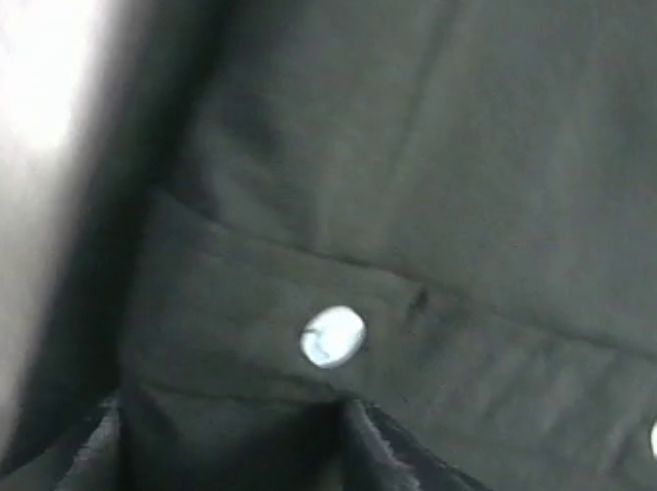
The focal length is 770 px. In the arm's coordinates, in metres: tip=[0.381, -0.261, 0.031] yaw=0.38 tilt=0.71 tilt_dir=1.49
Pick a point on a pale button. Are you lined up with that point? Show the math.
Pale button: at (334, 334)
Where the gripper would land if lowered vertically: (243, 411)
Error right in the picture: about 0.014 m
Error up in the picture: about 0.016 m
Picture right, in the arm's axes = (cos(yaw), sin(yaw)) = (cos(0.38), sin(0.38)) = (0.929, 0.371)
Picture up, in the arm's axes = (-sin(yaw), cos(yaw)) = (-0.371, 0.929)
Move = error right * picture right + error up * picture up = 0.014 * (0.929, 0.371) + 0.016 * (-0.371, 0.929) = (0.007, 0.020) m
Goal = tip + move = (0.381, -0.261) + (0.007, 0.020) = (0.388, -0.241) m
Length of the move = sqrt(0.007^2 + 0.020^2) = 0.021 m
Lined up (within 0.02 m)? 0.021 >= 0.02, so no
